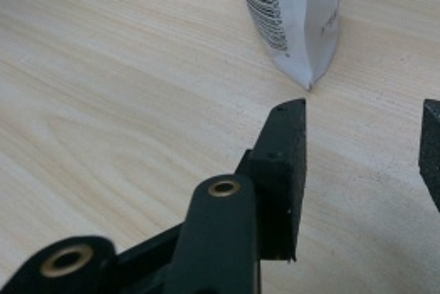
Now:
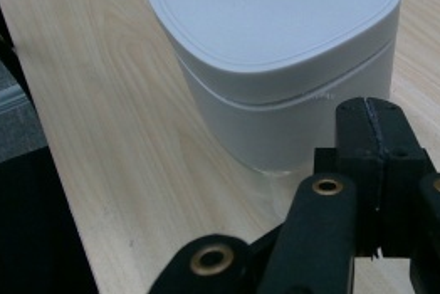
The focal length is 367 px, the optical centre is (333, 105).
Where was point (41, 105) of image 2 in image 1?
out of view
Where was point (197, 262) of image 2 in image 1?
on the gripper
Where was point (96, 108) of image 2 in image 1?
out of view
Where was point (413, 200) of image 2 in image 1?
on the gripper
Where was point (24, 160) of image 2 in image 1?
out of view
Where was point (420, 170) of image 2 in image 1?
on the gripper
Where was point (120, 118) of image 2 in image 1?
out of view
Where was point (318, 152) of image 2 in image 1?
on the gripper
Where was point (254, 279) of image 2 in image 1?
on the gripper
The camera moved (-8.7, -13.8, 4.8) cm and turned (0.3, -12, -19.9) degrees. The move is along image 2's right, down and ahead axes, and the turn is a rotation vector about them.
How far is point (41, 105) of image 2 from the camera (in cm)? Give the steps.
Match in image 1: out of view, so can't triangulate
Depth by eye ≈ 24.4 cm
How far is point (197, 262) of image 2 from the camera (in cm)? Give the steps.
Match in image 1: it moves with the camera, so can't triangulate
Depth by eye ≈ 5.7 cm
